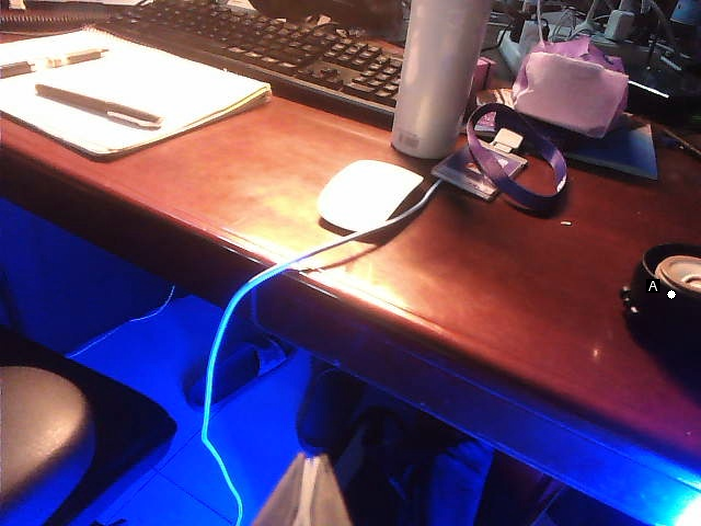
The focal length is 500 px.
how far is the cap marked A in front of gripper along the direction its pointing About 175 millimeters.
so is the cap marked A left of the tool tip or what No.
